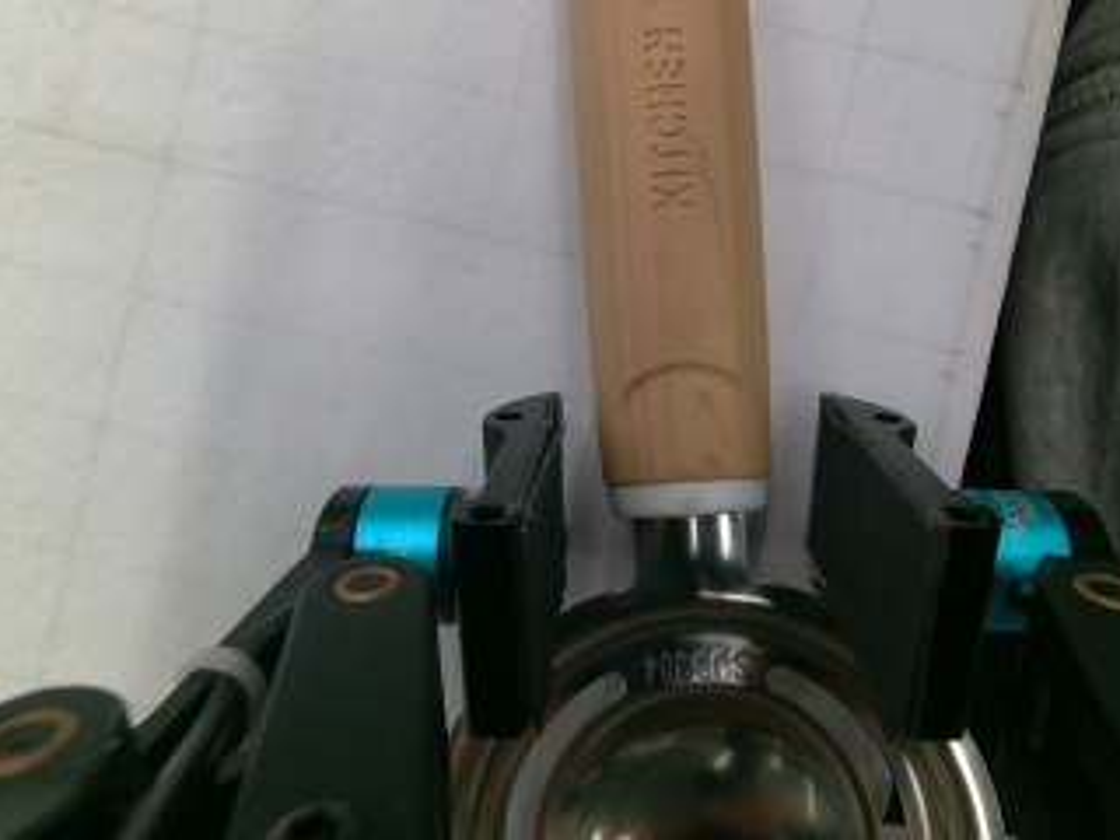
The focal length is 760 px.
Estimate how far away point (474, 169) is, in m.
0.112
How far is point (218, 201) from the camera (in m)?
0.112
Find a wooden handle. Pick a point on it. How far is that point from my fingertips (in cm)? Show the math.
Where the fingertips would meet: pixel (681, 470), depth ≈ 11.4 cm
Wooden handle: pixel (663, 85), depth ≈ 9.4 cm
Ahead = object depth - fingertip depth = 9.4 - 11.4 = -2.0 cm
Right of the fingertips ≈ -0.4 cm
Down from the fingertips ≈ -4.9 cm
Straight-line distance = √(ahead² + right² + down²) = √((-2.0)² + (-0.4)² + (-4.9)²) = 5.3 cm
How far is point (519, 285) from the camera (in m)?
0.112
